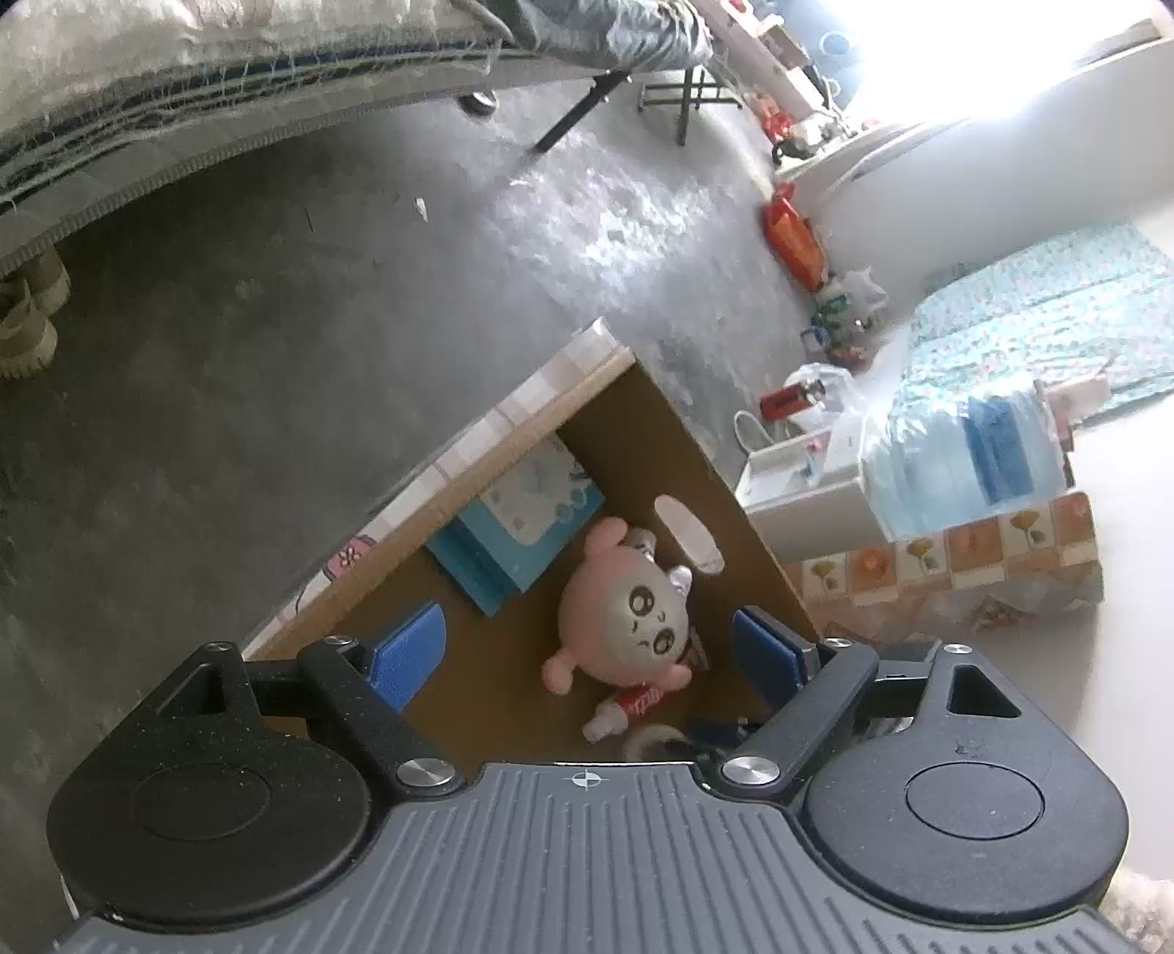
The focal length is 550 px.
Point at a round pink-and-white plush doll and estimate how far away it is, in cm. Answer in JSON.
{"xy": [621, 610], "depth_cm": 32.9}
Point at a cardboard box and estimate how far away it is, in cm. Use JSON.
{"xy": [483, 707], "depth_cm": 32.0}
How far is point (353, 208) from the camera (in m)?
0.799
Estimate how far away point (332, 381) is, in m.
0.717
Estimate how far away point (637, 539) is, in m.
0.406
